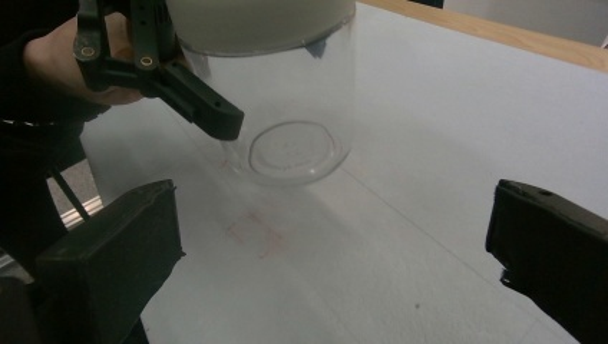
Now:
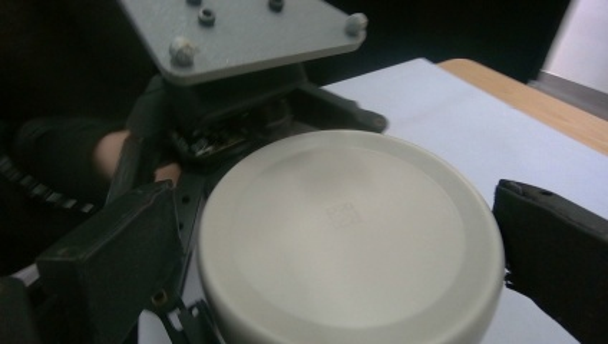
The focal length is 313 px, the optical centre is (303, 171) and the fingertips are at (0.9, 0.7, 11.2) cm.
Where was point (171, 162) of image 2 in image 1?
[116, 10]
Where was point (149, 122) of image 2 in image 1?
out of view
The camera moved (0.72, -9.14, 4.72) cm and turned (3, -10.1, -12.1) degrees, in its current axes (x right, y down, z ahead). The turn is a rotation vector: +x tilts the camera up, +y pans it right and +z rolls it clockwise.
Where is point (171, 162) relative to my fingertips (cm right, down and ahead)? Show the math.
In image 1: (116, 10)
Lens distortion: small
Without the rotation = (116, 10) rotated by (-3, 10.1, 12.1) degrees = (219, 14)
Disparity in y = 14 - 162 = -148 px
Pixels from centre = 14 - 171 = -157 px
Depth = (focal length · move down - pixels from centre · move ahead) / disparity = (313 · (-9.14) - (-157) · 4.72) / (-148) = (-2860.82 - (-741.04)) / (-148) = -2119.78 / (-148) = 14.3 cm
Right of the camera = (x - centre x) · depth / focal length = (171 - 303) · 14.3 / 313 = -6.0 cm
Down from the camera = (y - centre y) · depth / focal length = (162 - 171) · 14.3 / 313 = -0.4 cm
From the fingertips = (right, down, depth) - fingertips = (-6.0, -0.4, 14.3) - (0.9, 0.7, 11.2) = (-6.9, -1.1, 3.1) cm
If I closed now, would that point be between the fingertips? no
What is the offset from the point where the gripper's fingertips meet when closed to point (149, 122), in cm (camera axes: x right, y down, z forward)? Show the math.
In image 1: out of view, so can't triangulate
Depth by eye ≈ 13.2 cm
Right of the camera = (x - centre x) · depth / focal length = (149 - 303) · 13.2 / 313 = -6.5 cm
Down from the camera = (y - centre y) · depth / focal length = (122 - 171) · 13.2 / 313 = -2.1 cm
From the fingertips = (right, down, depth) - fingertips = (-6.5, -2.1, 13.2) - (0.9, 0.7, 11.2) = (-7.4, -2.8, 2.0) cm
If I closed now, would that point be between the fingertips? no
